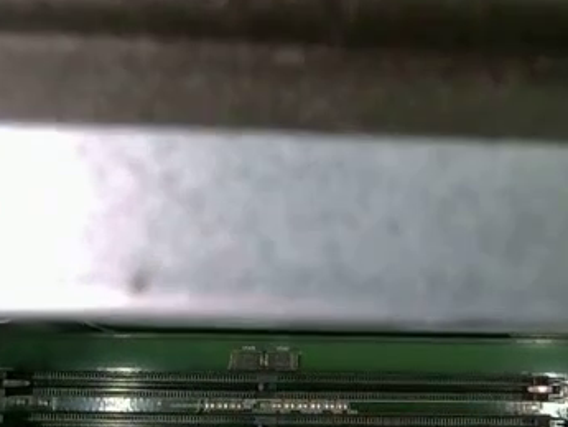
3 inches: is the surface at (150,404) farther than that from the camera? Yes
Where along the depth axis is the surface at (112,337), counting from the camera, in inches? Approximately 6.9 inches
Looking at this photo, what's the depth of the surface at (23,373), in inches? Approximately 6.7 inches
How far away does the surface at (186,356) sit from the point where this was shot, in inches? Approximately 6.8 inches
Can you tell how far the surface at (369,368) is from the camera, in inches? Approximately 6.7 inches
